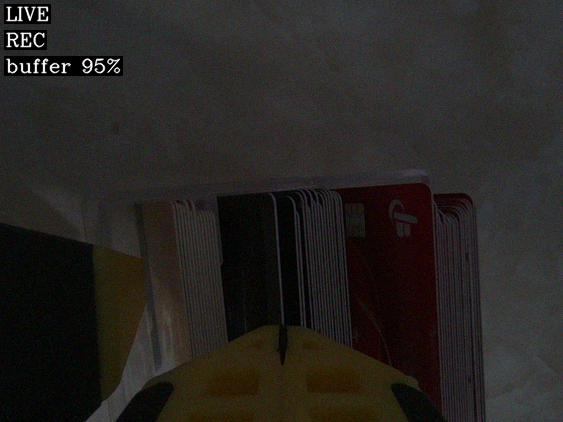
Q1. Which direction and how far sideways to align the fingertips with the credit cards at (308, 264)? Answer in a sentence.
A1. The left-right offset of the credit cards at (308, 264) with respect to the end effector is 7 millimetres to the right.

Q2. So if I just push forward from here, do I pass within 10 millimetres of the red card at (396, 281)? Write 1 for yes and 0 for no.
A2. 0

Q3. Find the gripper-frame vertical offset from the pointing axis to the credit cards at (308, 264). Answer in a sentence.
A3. For the arm to point straight at the credit cards at (308, 264), its up/down shift in the gripper's own frame is 20 millimetres up.

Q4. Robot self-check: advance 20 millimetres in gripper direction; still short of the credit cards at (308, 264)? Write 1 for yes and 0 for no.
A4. 0

